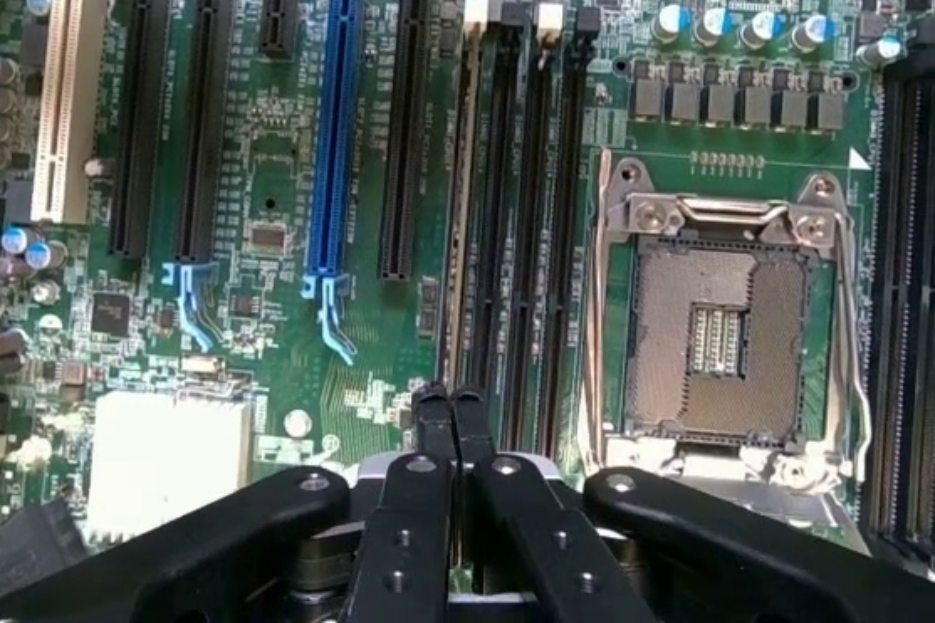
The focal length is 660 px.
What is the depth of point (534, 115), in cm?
19.5
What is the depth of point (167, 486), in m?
0.20
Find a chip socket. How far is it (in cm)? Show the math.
Pixel: (720, 308)
Opposite edges: (712, 441), (723, 242)
Apparent size = sqrt((723 - 712)^2 + (441 - 242)^2) = 199 px
Real size ≈ 5.8 cm
Depth = focal length * real size / apparent size = 660 * 5.8 / 199 = 19.2 cm
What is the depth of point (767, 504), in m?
0.18
